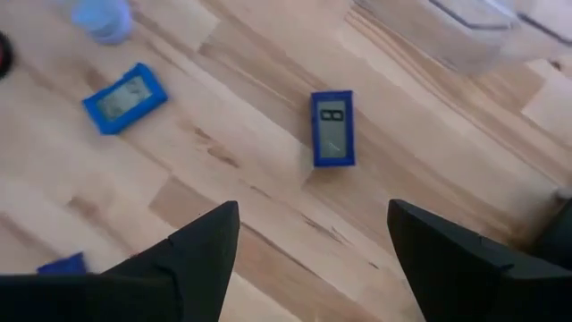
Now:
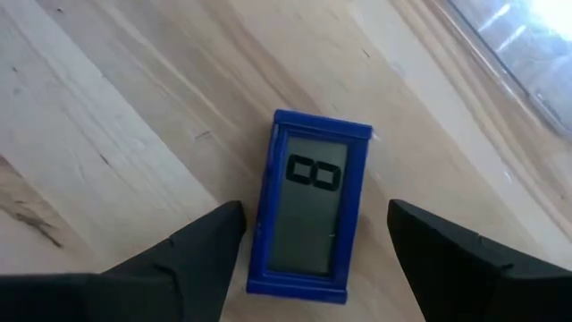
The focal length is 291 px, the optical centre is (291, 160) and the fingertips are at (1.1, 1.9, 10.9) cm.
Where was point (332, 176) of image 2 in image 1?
[340, 115]
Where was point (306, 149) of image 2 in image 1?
[327, 106]
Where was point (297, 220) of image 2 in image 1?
[327, 134]
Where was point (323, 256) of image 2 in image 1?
[343, 149]
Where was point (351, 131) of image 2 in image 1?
[344, 94]
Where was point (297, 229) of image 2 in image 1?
[327, 138]
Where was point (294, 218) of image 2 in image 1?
[325, 134]
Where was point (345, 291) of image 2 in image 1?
[354, 160]
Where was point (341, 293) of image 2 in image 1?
[351, 159]
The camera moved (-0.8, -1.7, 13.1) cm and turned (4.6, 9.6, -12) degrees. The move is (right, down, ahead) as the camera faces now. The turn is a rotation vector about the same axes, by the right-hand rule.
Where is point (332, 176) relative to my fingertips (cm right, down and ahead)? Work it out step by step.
Same point in image 1: (340, 115)
Lens distortion: small
Corrected for the turn = (340, 115) rotated by (-4.6, -9.6, 12) degrees = (297, 145)
Parallax in x = 297 - 332 = -35 px
Pixels from centre = 297 - 291 = 6 px
Depth = (focal length * move right - pixels from centre * move ahead) / parallax = (291 * (-0.8) - 6 * 13.1) / (-35) = (-232.8 - 78.6) / (-35) = -311.4 / (-35) = 8.9 cm
Right of the camera = (x - centre x) * depth / focal length = (332 - 291) * 8.9 / 291 = 1.3 cm
Down from the camera = (y - centre y) * depth / focal length = (176 - 160) * 8.9 / 291 = 0.5 cm
Offset = (right, down, depth) - fingertips = (1.3, 0.5, 8.9) - (1.1, 1.9, 10.9) = (0.2, -1.4, -2.0) cm
Would the fingertips close on that exact spot? no
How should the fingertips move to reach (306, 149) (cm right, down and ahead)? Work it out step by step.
Same point in image 1: (327, 106)
Lens distortion: small, but the point shifts too little to triangulate reliably
Depth by eye: about 9.5 cm
Right of the camera = (x - centre x) * depth / focal length = (306 - 291) * 9.5 / 291 = 0.5 cm
Down from the camera = (y - centre y) * depth / focal length = (149 - 160) * 9.5 / 291 = -0.4 cm
Offset = (right, down, depth) - fingertips = (0.5, -0.4, 9.5) - (1.1, 1.9, 10.9) = (-0.6, -2.3, -1.4) cm
Would the fingertips close on that exact spot? no
